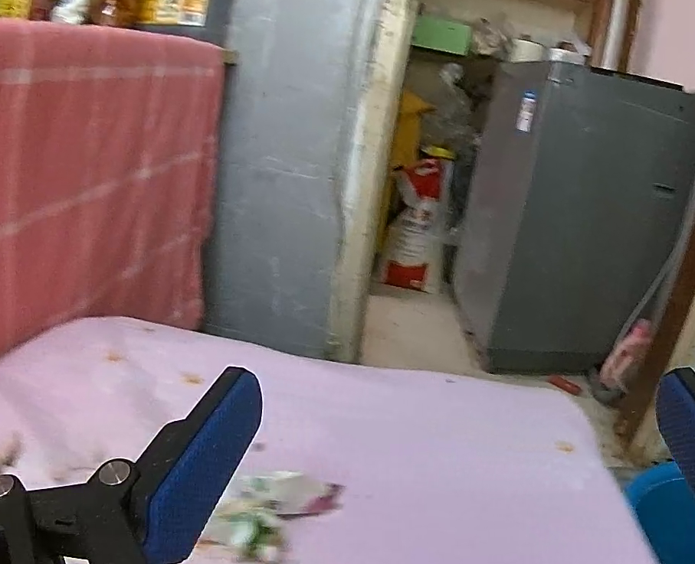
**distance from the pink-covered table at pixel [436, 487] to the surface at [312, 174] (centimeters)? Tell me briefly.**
Estimated: 55 cm.

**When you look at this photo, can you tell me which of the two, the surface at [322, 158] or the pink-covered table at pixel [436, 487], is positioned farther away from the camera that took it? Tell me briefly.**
The surface at [322, 158] is deeper.

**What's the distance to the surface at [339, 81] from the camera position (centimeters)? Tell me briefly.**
That's 66 cm.

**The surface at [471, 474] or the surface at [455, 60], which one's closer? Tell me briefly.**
The surface at [471, 474] sits closer.

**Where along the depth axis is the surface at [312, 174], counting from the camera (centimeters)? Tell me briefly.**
Looks like 72 cm.

